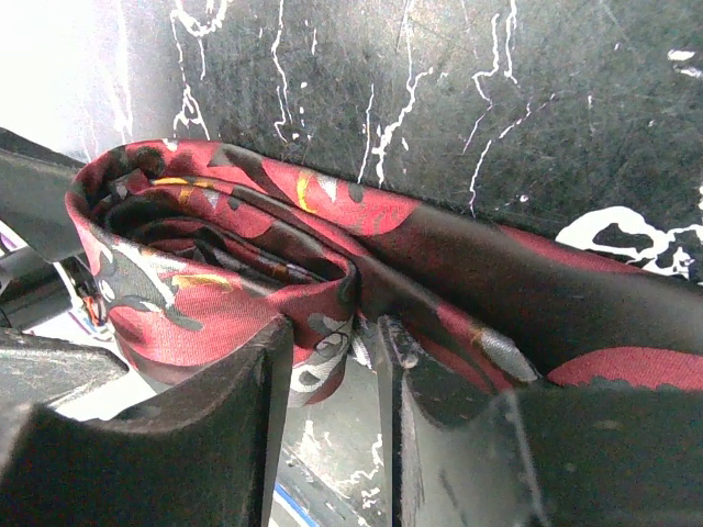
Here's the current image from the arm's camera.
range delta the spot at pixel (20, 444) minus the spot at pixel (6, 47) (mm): -244
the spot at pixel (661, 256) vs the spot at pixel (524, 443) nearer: spot at pixel (524, 443)
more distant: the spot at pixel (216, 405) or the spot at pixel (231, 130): spot at pixel (231, 130)
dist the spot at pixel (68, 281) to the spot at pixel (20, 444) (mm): 394
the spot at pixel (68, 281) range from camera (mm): 375
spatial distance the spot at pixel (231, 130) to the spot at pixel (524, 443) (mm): 157
